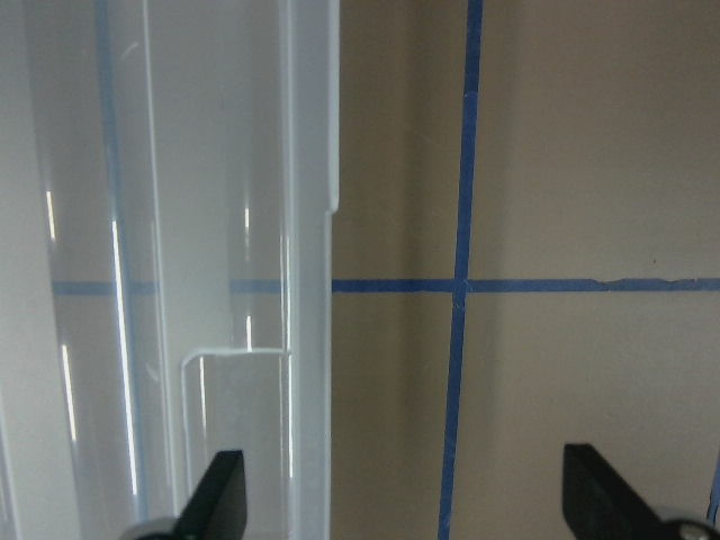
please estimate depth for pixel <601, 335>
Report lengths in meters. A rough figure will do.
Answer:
I'd estimate 0.41 meters.
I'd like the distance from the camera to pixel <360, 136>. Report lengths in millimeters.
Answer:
Roughly 356 millimeters from the viewpoint.
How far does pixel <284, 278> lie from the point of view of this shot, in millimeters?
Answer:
Approximately 373 millimeters.
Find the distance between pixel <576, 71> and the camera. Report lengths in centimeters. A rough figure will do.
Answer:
Close to 36 centimeters.
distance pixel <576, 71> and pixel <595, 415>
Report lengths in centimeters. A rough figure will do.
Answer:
Estimated: 26 centimeters.
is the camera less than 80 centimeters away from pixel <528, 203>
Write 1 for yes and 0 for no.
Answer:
1
